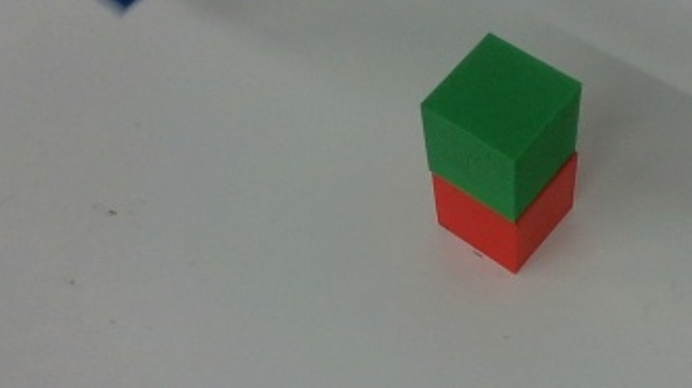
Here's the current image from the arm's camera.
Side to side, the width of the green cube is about 68 millimetres.
